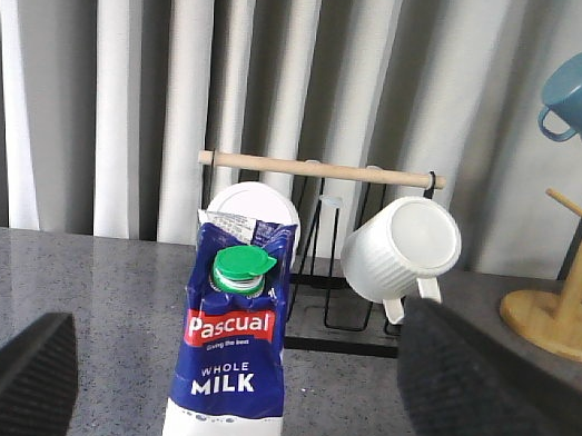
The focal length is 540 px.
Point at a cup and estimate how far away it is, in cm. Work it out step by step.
Position in the image: (407, 245)
Edge pixels: (361, 294), (454, 221)
Span in the image = √((454 - 361)² + (294 - 221)²) = 118 px
True span ≈ 11.3 cm
Distance = focal length × true span / span in the image = 540 × 11.3 / 118 = 51.7 cm
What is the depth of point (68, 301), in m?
0.575
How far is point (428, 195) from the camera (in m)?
0.553
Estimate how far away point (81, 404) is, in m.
0.448
